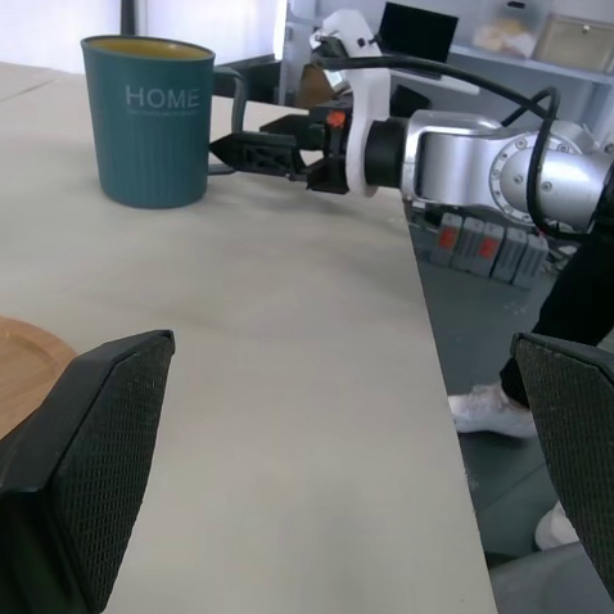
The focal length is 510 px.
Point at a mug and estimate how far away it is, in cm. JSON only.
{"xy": [148, 84], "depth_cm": 30.2}
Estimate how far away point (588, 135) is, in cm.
31.6
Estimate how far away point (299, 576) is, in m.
0.16
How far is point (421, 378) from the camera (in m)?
0.26
